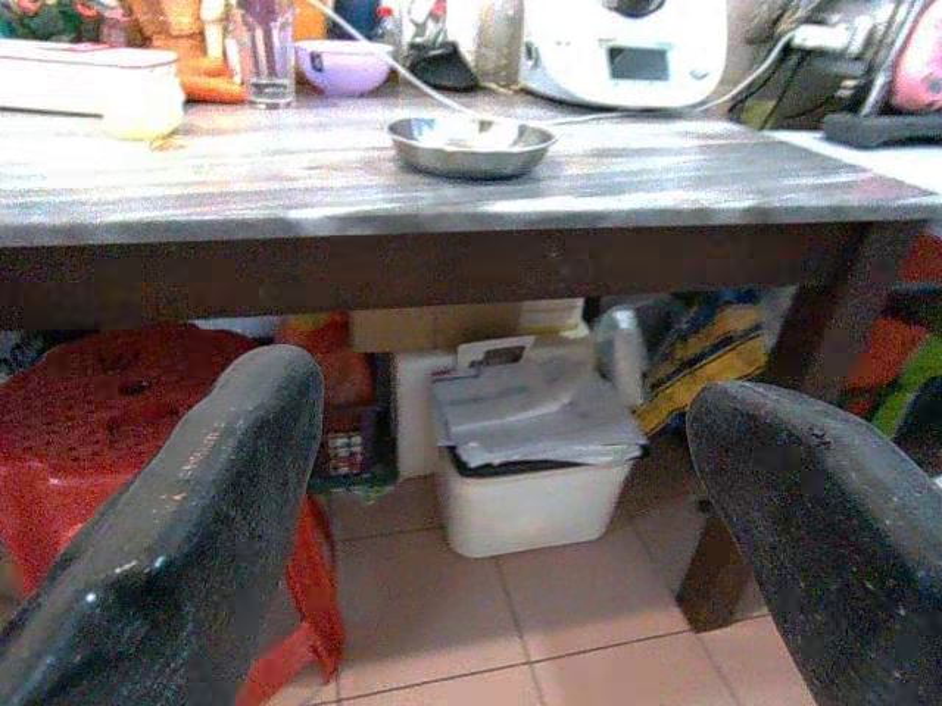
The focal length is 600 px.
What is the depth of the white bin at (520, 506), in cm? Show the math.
Physical span ≈ 29.3 cm
Opposite edges: (440, 502), (611, 512)
Span in the image = sqrt((611 - 440)^2 + (512 - 502)^2) = 171 px
Depth = focal length * physical span / span in the image = 600 * 29.3 / 171 = 102.8 cm
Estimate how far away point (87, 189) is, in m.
0.445
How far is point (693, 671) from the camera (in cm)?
89.1
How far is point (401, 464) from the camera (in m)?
1.149
